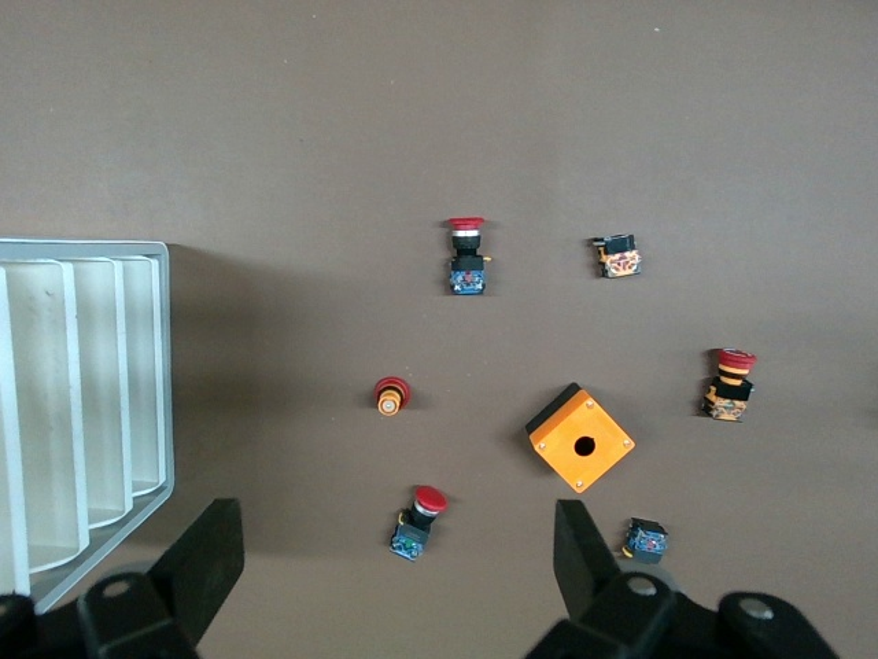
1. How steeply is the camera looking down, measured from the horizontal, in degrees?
81
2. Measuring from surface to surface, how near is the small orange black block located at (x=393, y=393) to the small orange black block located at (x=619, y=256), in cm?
23.9
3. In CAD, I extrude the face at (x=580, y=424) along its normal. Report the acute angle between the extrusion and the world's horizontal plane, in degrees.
87
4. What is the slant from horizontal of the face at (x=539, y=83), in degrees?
0
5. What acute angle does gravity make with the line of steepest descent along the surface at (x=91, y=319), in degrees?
7
